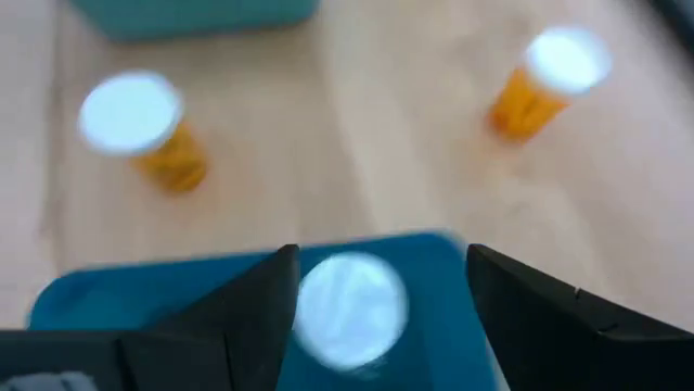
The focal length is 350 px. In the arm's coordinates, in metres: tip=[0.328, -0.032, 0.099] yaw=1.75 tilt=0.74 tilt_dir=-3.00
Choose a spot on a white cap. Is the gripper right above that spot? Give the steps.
White cap: pixel (349, 306)
Where the gripper would land: (369, 277)
Error right in the picture ≈ -0.008 m
Error up in the picture ≈ -0.012 m
Picture right, in the arm's axes = (cos(yaw), sin(yaw)) = (cos(1.75), sin(1.75)) = (-0.178, 0.984)
Picture up, in the arm's axes = (-sin(yaw), cos(yaw)) = (-0.984, -0.178)
Move = error right · picture right + error up · picture up = -0.008 · (-0.178, 0.984) + (-0.012) · (-0.984, -0.178) = (0.013, -0.006) m
New position = tip + move = (0.328, -0.032) + (0.013, -0.006) = (0.341, -0.038) m
Distance to move = √(0.013² + (-0.006)²) = 0.014 m
Lined up (within 0.02 m)? 0.014 < 0.02, so yes
